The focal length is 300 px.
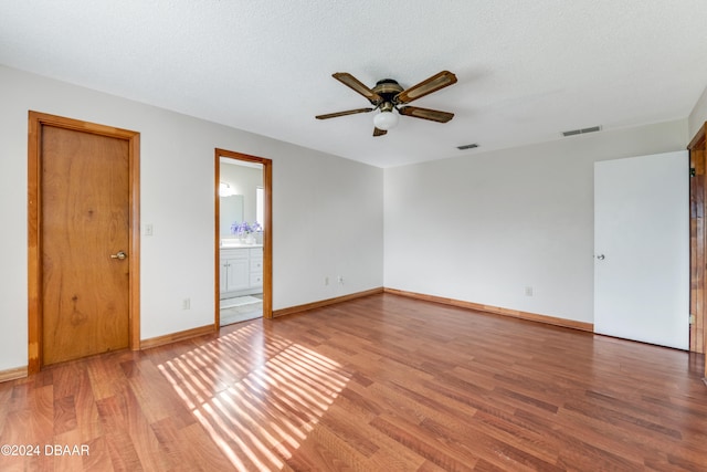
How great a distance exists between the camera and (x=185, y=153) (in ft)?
10.7

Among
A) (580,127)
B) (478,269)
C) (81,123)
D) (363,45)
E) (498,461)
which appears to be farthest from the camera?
(478,269)

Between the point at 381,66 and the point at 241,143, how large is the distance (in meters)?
2.20

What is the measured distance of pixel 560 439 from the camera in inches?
66.7

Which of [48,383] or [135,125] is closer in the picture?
[48,383]

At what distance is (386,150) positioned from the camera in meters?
4.59

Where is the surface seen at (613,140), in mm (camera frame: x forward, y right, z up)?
(3535, 3056, 1116)

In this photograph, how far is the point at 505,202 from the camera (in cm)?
435

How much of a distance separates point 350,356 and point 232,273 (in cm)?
320

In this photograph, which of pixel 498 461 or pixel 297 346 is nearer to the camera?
pixel 498 461

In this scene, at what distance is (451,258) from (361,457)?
12.3 feet

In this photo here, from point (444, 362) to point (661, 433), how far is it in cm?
137

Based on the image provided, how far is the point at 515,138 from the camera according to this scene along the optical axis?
3.93 m

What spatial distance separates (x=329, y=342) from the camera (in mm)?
3195

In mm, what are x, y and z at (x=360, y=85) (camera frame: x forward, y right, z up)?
(2076, 50, 1036)

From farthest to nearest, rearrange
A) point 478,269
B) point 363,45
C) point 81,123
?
point 478,269
point 81,123
point 363,45

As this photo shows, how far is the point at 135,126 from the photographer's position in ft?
9.59

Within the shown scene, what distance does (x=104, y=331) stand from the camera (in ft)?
9.38

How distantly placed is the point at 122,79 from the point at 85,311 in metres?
2.08

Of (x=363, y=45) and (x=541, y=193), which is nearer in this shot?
(x=363, y=45)

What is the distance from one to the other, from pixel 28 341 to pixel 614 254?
5.62 metres

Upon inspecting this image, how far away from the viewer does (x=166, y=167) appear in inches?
123

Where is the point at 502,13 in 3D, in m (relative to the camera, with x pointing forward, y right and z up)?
(1.69, 0.83, 1.25)
